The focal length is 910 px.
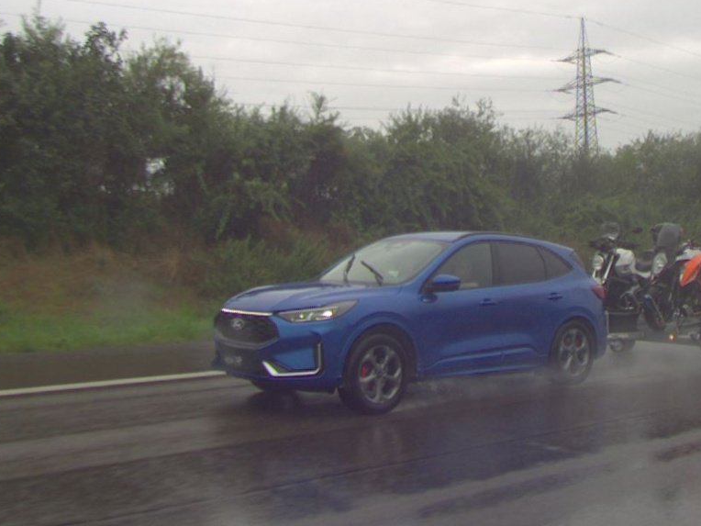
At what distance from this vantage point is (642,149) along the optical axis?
33.9 m

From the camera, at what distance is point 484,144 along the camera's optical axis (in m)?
26.1

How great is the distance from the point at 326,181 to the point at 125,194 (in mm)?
6155

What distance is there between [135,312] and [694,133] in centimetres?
2580

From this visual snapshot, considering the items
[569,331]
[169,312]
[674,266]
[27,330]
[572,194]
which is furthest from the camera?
[572,194]

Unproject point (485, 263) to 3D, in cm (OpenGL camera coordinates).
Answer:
(145, 0, -962)

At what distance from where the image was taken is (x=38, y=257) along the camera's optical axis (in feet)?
58.8

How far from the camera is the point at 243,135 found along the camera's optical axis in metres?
22.2

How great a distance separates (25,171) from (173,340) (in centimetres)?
608

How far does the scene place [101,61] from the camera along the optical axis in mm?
19900

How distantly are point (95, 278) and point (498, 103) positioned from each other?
49.7ft

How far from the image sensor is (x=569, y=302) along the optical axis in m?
9.59

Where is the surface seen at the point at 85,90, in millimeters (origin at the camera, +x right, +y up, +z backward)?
(-5447, 3438, -19074)

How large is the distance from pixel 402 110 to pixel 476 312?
19.3m

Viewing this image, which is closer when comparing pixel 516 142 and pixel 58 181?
pixel 58 181

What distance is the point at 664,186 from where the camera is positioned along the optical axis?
33877 millimetres

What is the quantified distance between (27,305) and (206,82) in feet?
24.7

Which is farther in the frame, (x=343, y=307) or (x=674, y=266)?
(x=674, y=266)

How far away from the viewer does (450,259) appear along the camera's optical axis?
10.1m

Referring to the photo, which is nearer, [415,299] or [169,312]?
[415,299]

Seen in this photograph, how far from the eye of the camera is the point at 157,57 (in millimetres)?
20615

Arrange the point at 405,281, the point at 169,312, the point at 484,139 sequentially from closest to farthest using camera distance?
the point at 405,281
the point at 169,312
the point at 484,139

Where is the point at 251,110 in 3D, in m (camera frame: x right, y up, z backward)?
(-2.47, 3.73, -23.22)
